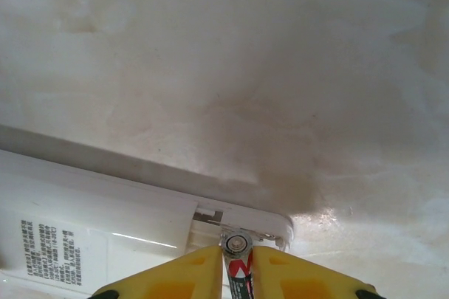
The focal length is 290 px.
Q: how far sideways is the black-and-red battery at (241,283) from the tool tip
A: 0.001 meters right.
